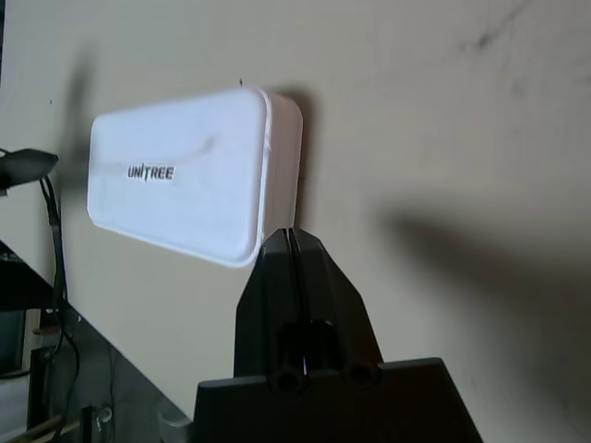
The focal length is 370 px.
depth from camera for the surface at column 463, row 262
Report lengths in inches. 5.6
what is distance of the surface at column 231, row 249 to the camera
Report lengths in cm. 17.3
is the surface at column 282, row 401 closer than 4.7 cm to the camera No
